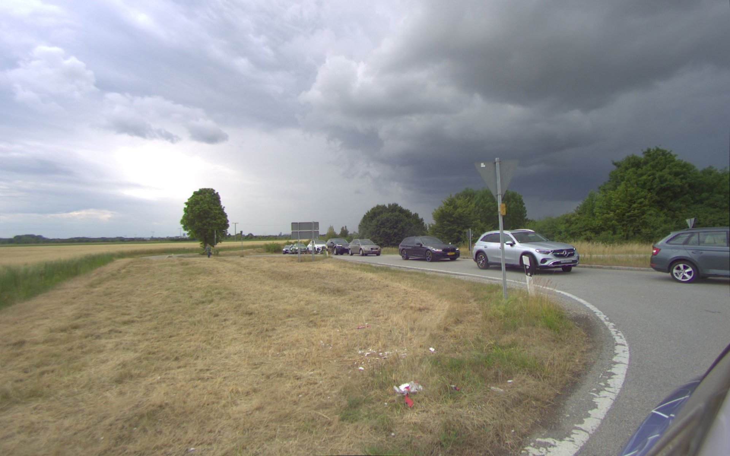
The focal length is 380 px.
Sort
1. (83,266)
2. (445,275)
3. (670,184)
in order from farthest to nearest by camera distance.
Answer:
1. (670,184)
2. (83,266)
3. (445,275)

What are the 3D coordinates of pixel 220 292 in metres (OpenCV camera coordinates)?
(-4.33, 2.05, 11.68)

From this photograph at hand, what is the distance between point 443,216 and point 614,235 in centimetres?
1668

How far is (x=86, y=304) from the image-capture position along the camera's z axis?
9.64 m

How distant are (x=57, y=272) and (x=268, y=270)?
10035mm

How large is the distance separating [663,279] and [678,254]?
30.3 inches

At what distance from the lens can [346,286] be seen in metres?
12.3

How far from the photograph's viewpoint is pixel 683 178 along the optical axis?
3545cm

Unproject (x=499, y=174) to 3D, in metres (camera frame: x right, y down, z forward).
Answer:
(2.49, -0.86, 6.77)

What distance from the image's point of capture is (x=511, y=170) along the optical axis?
6.84m

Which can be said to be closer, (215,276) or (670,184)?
(215,276)

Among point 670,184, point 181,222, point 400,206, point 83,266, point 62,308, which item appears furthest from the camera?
point 400,206

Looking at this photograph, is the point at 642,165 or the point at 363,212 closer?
the point at 642,165

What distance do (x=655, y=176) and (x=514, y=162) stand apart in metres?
40.3

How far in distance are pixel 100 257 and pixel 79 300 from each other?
75.4 feet

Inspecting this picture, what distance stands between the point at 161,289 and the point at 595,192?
41.1 m

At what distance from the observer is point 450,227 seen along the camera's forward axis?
43.4m

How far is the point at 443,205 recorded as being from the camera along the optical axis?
44029mm

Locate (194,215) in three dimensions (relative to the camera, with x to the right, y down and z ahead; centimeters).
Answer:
(-2014, -93, 4591)

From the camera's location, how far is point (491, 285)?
10293 mm

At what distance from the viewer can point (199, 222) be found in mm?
46289

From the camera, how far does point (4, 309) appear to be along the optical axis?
918cm

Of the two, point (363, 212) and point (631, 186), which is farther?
point (363, 212)
